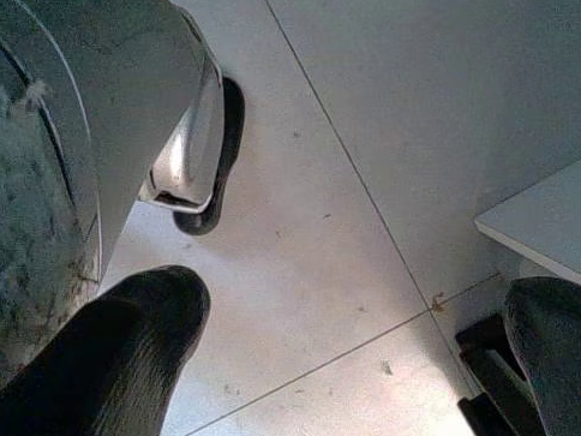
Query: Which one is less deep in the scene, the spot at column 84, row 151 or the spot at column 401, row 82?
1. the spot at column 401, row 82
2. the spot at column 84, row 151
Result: 2
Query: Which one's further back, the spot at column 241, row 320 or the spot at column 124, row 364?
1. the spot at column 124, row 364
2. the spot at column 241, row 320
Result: 2
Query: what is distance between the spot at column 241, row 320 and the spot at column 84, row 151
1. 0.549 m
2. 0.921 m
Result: 1
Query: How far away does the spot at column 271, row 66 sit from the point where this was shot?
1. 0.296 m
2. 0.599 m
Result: 2
